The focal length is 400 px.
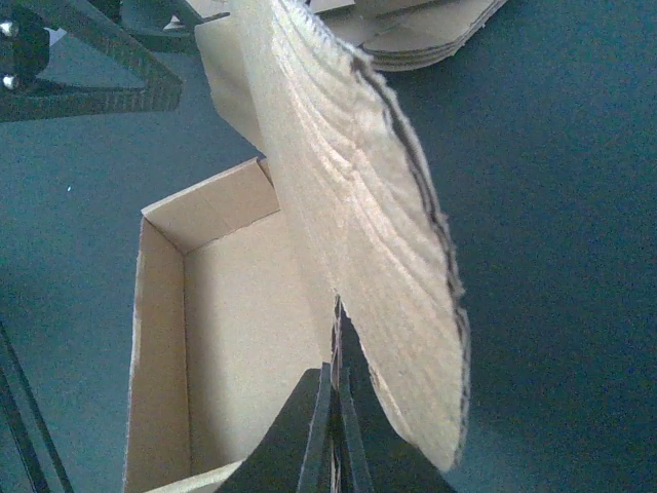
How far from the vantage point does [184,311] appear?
27.7 centimetres

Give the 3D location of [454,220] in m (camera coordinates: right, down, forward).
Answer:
(0.084, -0.018, 0.259)

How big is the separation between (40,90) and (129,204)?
19.1 cm

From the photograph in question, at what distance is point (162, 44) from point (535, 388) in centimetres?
29.6

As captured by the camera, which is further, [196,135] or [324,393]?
[196,135]

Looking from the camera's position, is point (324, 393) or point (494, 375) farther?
point (494, 375)

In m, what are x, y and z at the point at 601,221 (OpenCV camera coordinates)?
(0.162, -0.016, 0.233)

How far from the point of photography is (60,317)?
32.2cm

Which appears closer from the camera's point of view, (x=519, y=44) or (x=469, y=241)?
(x=469, y=241)

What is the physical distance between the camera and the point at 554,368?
0.210 metres

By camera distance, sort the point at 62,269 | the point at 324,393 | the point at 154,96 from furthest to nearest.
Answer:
the point at 62,269, the point at 154,96, the point at 324,393

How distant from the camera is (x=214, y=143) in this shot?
354 millimetres

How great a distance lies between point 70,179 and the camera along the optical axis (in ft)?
1.283

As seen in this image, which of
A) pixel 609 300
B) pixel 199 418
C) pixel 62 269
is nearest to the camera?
pixel 609 300

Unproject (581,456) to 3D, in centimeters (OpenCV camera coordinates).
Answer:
(12.4, 10.1, 19.1)

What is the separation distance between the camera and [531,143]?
0.874ft

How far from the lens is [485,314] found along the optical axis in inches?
9.08

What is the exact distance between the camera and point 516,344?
0.219 m

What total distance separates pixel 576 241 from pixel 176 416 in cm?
25.2

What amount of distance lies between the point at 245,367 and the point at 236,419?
30mm

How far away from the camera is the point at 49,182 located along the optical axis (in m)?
0.399

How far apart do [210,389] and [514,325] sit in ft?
0.598

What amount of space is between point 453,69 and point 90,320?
1.129ft
